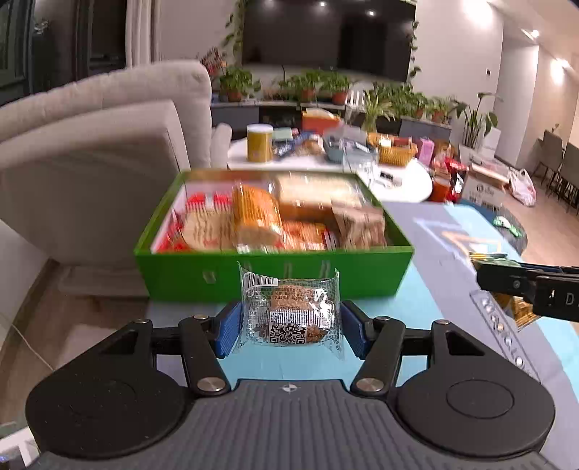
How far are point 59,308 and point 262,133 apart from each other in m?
1.008

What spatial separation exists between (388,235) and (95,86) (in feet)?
1.747

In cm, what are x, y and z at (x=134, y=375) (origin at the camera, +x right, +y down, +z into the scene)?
(-4.1, 3.5, 5.7)

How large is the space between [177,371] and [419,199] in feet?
2.458

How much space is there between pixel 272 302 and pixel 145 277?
164 millimetres

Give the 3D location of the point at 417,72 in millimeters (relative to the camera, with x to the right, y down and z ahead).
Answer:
(1266, -1697, 2073)

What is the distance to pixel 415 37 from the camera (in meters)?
1.844

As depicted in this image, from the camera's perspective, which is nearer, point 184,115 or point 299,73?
point 184,115

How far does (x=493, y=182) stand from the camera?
62.4 centimetres

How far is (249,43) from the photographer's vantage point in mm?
1793

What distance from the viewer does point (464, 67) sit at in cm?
203.7

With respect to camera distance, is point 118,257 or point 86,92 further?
point 118,257

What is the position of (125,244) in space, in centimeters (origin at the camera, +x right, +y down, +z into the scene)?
(-38.3, 0.3, 55.5)

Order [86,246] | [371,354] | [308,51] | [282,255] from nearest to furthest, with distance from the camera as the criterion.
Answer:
[371,354] < [282,255] < [86,246] < [308,51]

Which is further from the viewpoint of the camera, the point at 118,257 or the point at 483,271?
the point at 118,257

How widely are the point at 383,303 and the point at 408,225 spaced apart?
19.2cm

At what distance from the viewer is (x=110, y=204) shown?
16.28 inches

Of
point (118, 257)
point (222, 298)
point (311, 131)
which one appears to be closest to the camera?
point (222, 298)

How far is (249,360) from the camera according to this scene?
22.0cm

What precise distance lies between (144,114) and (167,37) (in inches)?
84.63

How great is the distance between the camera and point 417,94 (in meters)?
2.119

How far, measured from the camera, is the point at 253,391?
0.193 ft

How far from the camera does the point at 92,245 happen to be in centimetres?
53.8
